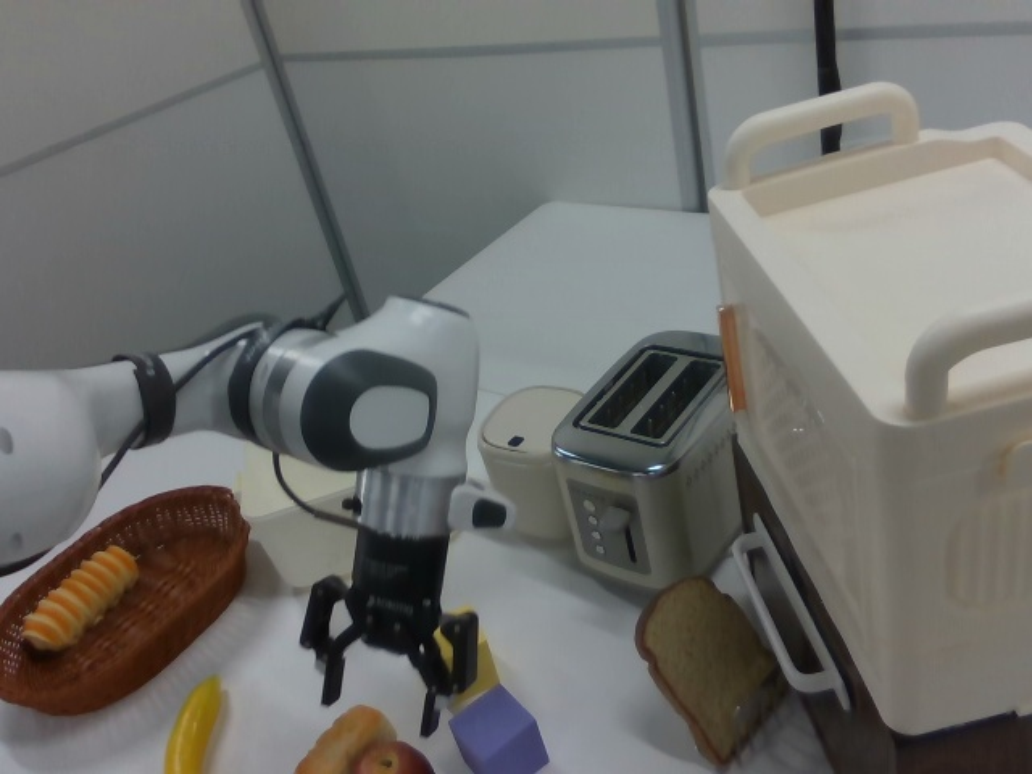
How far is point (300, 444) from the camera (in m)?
0.68
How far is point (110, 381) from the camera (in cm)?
65.6
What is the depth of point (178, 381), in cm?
70.3
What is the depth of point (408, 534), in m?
0.77
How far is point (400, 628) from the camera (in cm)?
78.4
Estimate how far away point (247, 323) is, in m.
0.76
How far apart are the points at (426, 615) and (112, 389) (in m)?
0.30
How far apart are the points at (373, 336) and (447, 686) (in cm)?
29.3
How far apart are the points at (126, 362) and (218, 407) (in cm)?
7.7
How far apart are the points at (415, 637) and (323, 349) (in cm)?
25.7
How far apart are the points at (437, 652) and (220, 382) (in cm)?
28.2
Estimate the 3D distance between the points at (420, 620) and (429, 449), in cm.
14.5
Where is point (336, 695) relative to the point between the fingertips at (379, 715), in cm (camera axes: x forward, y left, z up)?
1.4, 3.9, 1.2
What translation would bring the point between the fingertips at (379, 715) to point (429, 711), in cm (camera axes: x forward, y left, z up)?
-2.8, -4.4, 1.2
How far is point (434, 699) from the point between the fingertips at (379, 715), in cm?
6.0
